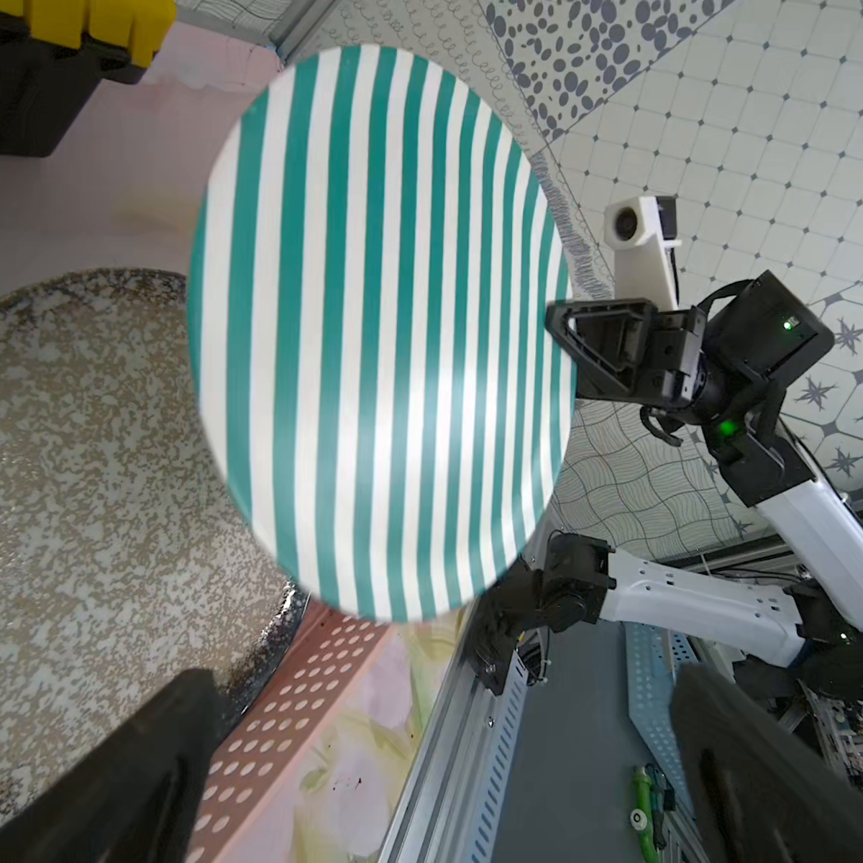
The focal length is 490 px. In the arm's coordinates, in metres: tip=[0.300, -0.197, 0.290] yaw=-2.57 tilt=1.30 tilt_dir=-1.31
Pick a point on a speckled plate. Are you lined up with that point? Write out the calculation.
Speckled plate: at (16, 559)
Where the gripper would land if lowered straight down: (22, 788)
Gap right in the image ≈ -0.056 m
Gap up in the image ≈ 0.070 m
Image right, in the arm's axes = (cos(yaw), sin(yaw)) = (cos(-2.57), sin(-2.57)) = (-0.841, -0.541)
Image up, in the arm's axes = (-sin(yaw), cos(yaw)) = (0.541, -0.841)
Move = gap right * image right + gap up * image up = -0.056 * (-0.841, -0.541) + 0.070 * (0.541, -0.841) = (0.085, -0.029) m
Goal = tip + move = (0.300, -0.197) + (0.085, -0.029) = (0.385, -0.226) m
Length of the move = sqrt(0.085^2 + (-0.029)^2) = 0.090 m
Lined up (within 0.02 m)? 0.090 >= 0.02, so no
